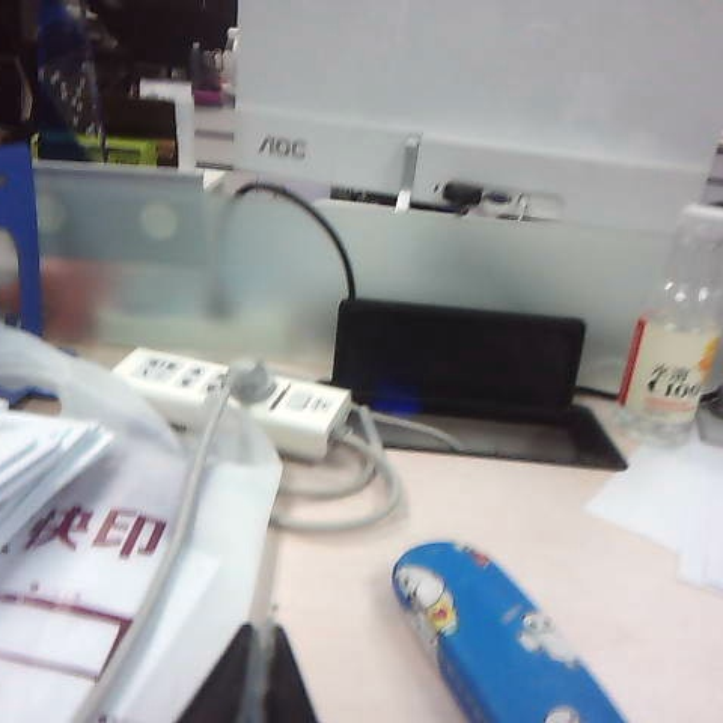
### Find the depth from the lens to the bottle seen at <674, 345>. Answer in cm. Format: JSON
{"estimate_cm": 56.7}

